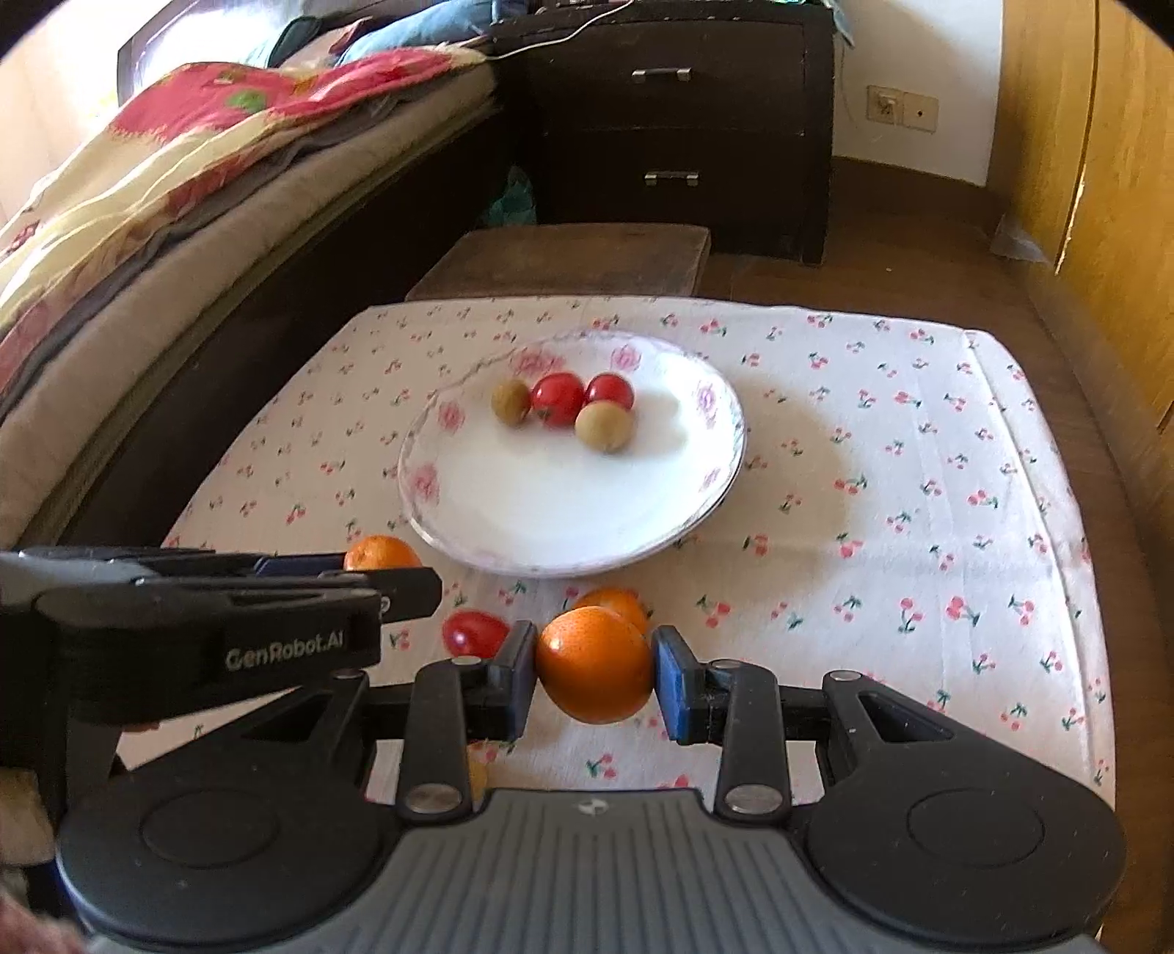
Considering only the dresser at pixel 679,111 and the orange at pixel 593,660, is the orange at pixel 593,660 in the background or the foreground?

the foreground

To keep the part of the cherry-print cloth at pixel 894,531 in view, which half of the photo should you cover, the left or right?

left

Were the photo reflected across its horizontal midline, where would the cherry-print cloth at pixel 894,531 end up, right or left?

right

